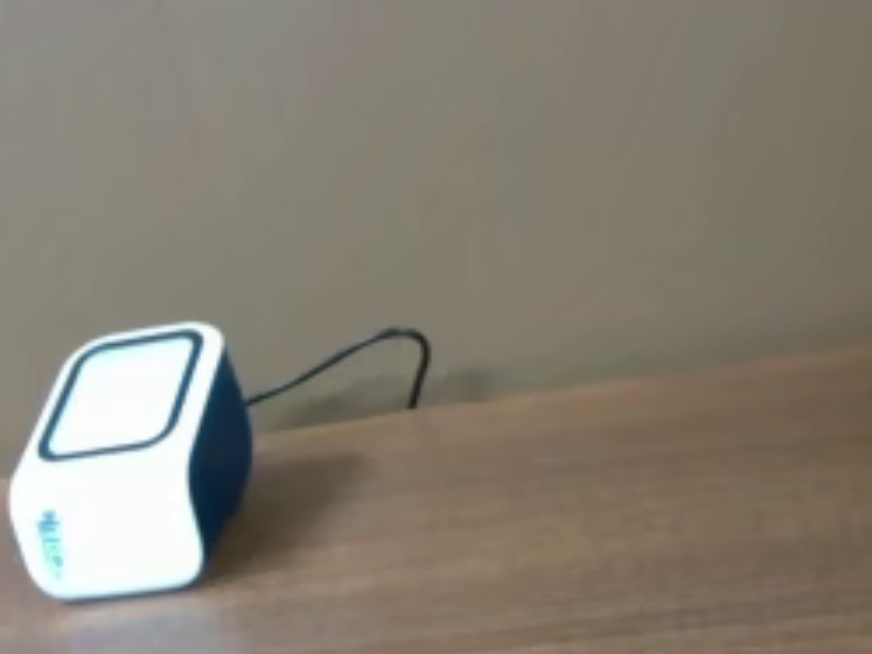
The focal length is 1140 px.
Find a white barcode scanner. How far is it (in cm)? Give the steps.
Location: (131, 473)
Edges: (11, 481), (249, 445)
Size in the image = √((249 - 11)² + (481 - 445)²) = 241 px
Physical size ≈ 11.0 cm
Distance from the camera = focal length × physical size / size in the image = 1140 × 11.0 / 241 = 52.0 cm
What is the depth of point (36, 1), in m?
0.573
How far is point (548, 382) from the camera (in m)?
0.646
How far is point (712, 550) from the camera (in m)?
0.462
